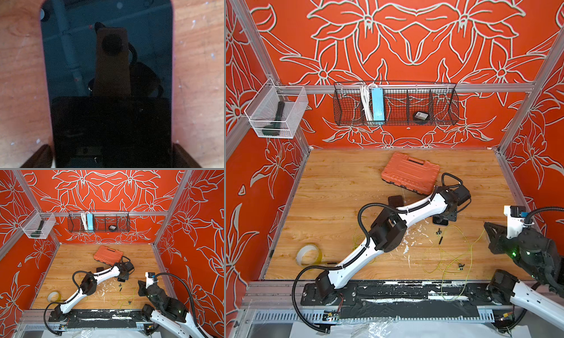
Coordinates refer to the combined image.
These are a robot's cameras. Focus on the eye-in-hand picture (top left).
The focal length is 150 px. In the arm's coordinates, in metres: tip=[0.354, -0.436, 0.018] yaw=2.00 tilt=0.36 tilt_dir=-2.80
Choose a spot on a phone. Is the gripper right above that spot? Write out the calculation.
Phone: pixel (107, 78)
Spot straight below the gripper: (108, 151)
Error right in the image ~ -0.002 m
Error up in the image ~ 0.047 m
Image right, in the arm's axes = (cos(yaw), sin(yaw)) = (cos(2.00), sin(2.00)) = (-0.416, 0.909)
Image up, in the arm's axes = (-sin(yaw), cos(yaw)) = (-0.909, -0.416)
Move = error right * image right + error up * image up = -0.002 * (-0.416, 0.909) + 0.047 * (-0.909, -0.416) = (-0.042, -0.021) m
Target = tip + move = (0.354, -0.436) + (-0.042, -0.021) = (0.312, -0.457) m
Distance to move = sqrt((-0.042)**2 + (-0.021)**2) = 0.047 m
Lined up (within 0.02 m)? 0.047 >= 0.02, so no
